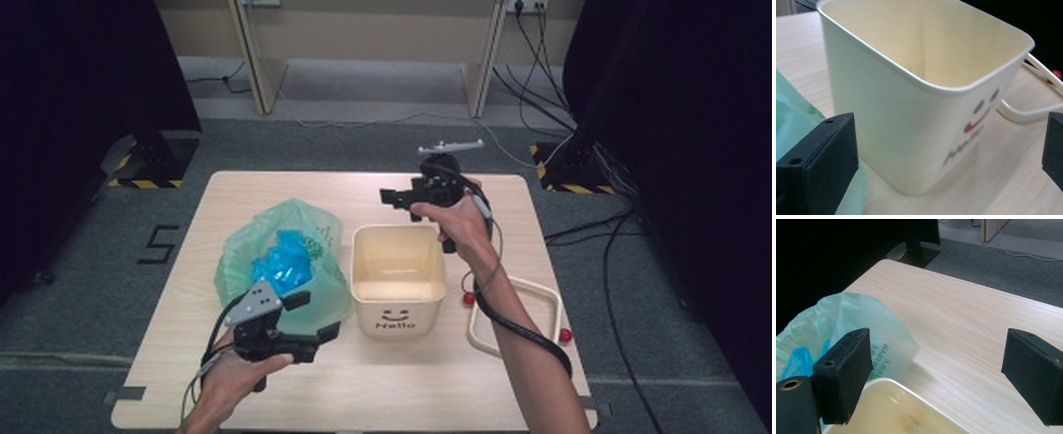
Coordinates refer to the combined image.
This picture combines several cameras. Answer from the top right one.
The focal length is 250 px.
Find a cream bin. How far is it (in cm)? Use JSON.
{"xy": [929, 85], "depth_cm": 15.2}
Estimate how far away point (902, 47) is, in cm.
31.7
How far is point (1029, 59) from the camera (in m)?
0.503
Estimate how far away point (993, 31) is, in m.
0.269
